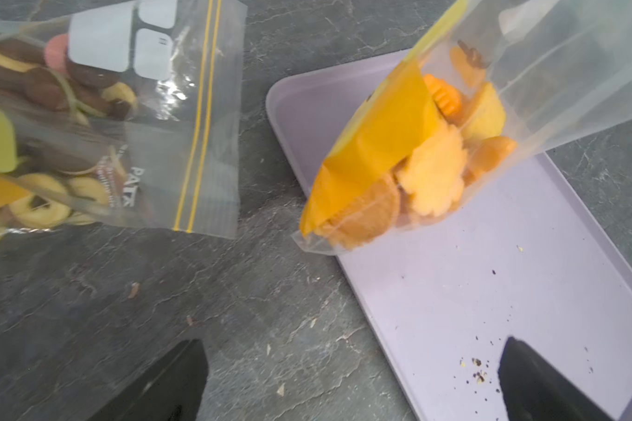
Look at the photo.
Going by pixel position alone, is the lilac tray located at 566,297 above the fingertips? Yes.
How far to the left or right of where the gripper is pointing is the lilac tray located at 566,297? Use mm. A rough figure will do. Right by 201 mm.
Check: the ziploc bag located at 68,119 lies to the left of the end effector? Yes.
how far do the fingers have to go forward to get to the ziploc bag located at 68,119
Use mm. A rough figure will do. 103 mm.
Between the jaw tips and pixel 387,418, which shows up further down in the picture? Pixel 387,418.
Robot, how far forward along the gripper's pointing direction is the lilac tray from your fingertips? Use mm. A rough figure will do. 151 mm.
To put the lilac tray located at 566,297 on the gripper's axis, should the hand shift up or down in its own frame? Down.
